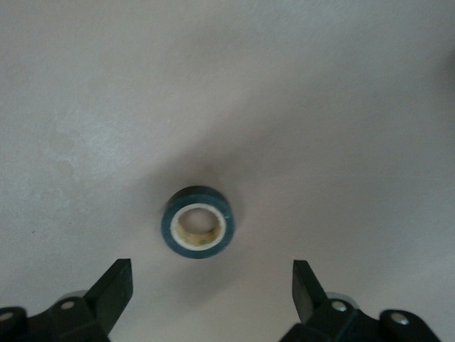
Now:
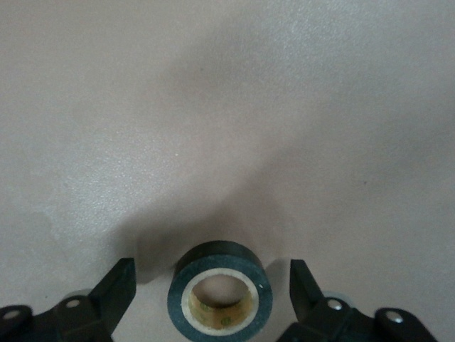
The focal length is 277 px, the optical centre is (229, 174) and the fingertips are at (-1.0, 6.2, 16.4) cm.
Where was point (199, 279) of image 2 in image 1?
[184, 211]
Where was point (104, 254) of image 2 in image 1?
[113, 193]
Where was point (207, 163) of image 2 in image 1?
[191, 128]
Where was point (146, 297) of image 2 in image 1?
[145, 224]
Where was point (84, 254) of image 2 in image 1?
[98, 192]
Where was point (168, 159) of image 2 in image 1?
[162, 124]
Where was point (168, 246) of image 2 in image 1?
[161, 188]
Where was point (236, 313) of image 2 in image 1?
[209, 236]
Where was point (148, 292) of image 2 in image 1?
[147, 220]
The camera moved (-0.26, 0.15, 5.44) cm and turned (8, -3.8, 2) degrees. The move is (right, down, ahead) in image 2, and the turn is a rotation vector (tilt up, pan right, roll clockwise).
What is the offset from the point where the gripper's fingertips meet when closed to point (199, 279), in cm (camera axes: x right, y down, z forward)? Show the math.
Match in image 1: (184, 211)
Lens distortion: small
Without the rotation = (184, 211) rotated by (-8, 3.8, -2) degrees = (204, 252)
Disparity in y = 252 - 279 = -27 px
Pixels from centre = 252 - 174 = 78 px
Depth = (focal length * move down - pixels from centre * move ahead) / disparity = (277 * 0.15 - 78 * 5.44) / (-27) = (41.55 - 424.32) / (-27) = -382.77 / (-27) = 14.2 cm
Right of the camera = (x - centre x) * depth / focal length = (199 - 229) * 14.2 / 277 = -1.5 cm
Down from the camera = (y - centre y) * depth / focal length = (279 - 174) * 14.2 / 277 = 5.4 cm
Offset = (right, down, depth) - fingertips = (-1.5, 5.4, 14.2) - (-1.0, 6.2, 16.4) = (-0.5, -0.8, -2.2) cm
Between the fingers? maybe
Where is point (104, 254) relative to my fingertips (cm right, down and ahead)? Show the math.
Match in image 1: (113, 193)
Lens distortion: small
Without the rotation = (113, 193) rotated by (-8, 3.8, -2) degrees = (133, 235)
Disparity in x = 133 - 104 = 29 px
Pixels from centre = 133 - 229 = -96 px
Depth = (focal length * move right - pixels from centre * move ahead) / disparity = (277 * (-0.26) - (-96) * 5.44) / 29 = (-72.02 - (-522.24)) / 29 = 450.22 / 29 = 15.5 cm
Right of the camera = (x - centre x) * depth / focal length = (104 - 229) * 15.5 / 277 = -7.0 cm
Down from the camera = (y - centre y) * depth / focal length = (254 - 174) * 15.5 / 277 = 4.5 cm
Offset = (right, down, depth) - fingertips = (-7.0, 4.5, 15.5) - (-1.0, 6.2, 16.4) = (-6.0, -1.7, -0.9) cm
Between the fingers? no
